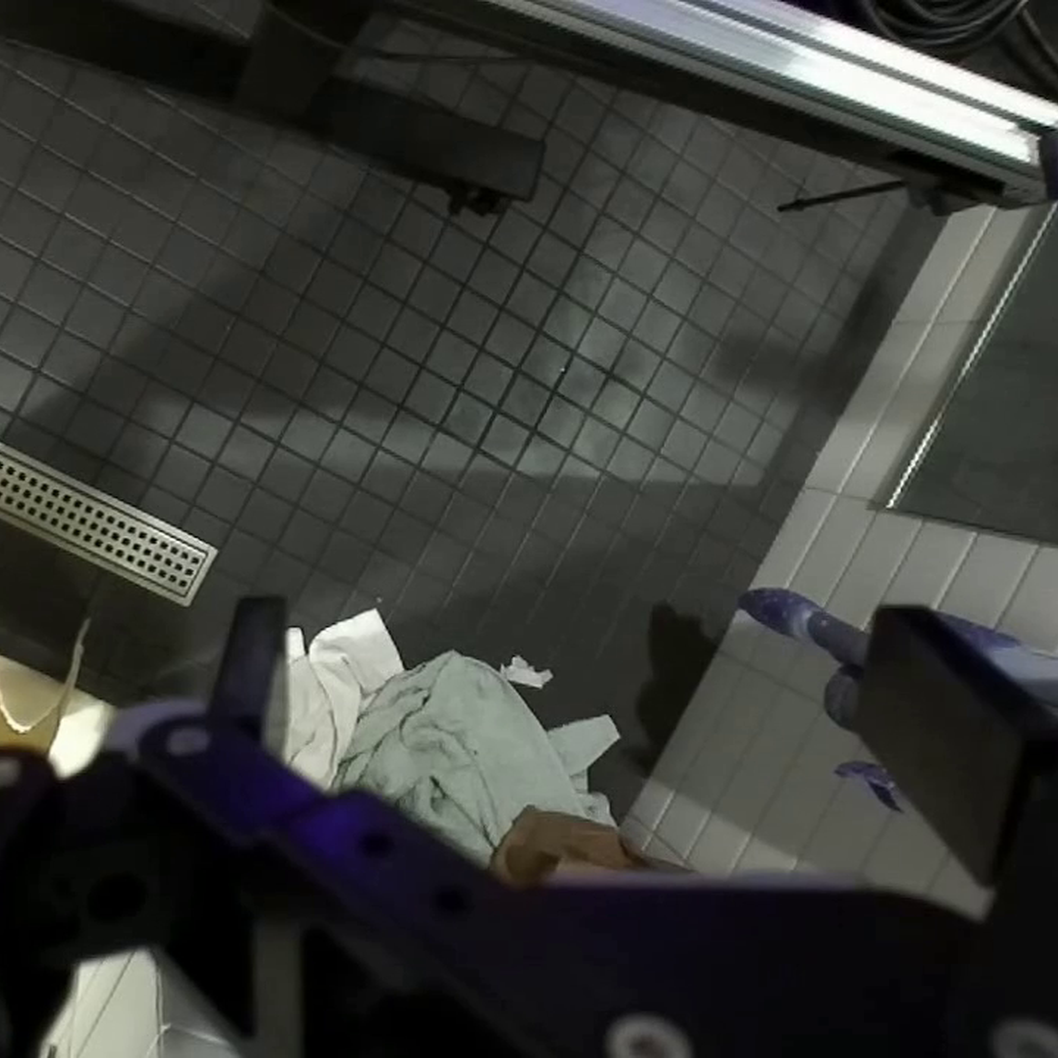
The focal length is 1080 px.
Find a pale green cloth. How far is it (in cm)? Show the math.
Position in the image: (457, 758)
Edges: (362, 711), (610, 817)
Size in pixels = √((610 - 362)² + (817 - 711)²) = 270 px
Real size ≈ 34.5 cm
Distance = focal length × real size / size in pixels = 1080 × 34.5 / 270 = 138.0 cm
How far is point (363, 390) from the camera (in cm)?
127.7
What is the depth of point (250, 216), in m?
1.23
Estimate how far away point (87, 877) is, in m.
0.11
